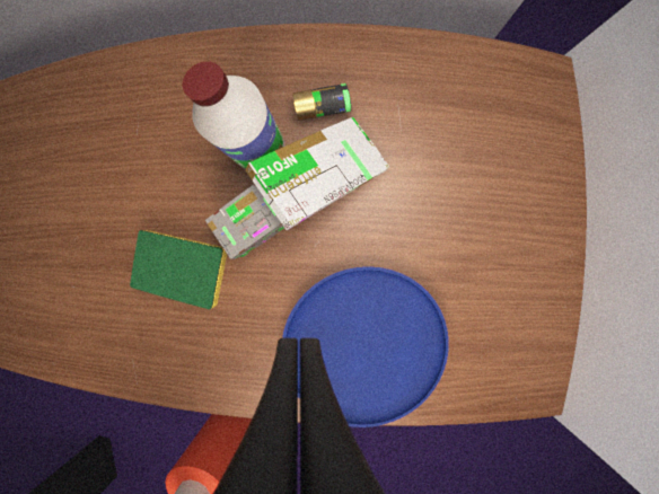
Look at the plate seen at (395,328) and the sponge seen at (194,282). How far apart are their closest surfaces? Around 3 inches
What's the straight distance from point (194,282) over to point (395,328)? Around 9 inches
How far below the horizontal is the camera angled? Around 89 deg
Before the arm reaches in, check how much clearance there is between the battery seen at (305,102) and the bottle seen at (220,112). Around 1 inch
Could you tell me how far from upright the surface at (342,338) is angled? Around 90 deg
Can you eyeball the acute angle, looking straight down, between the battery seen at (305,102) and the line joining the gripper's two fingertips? Around 10 deg
